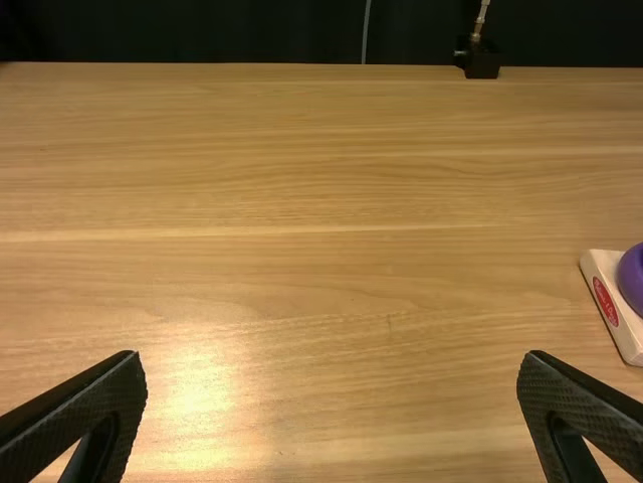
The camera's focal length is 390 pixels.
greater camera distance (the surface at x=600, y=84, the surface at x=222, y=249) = the surface at x=600, y=84
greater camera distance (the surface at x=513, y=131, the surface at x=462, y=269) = the surface at x=513, y=131
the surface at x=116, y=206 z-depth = 0.321 m
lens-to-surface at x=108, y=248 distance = 0.286 m
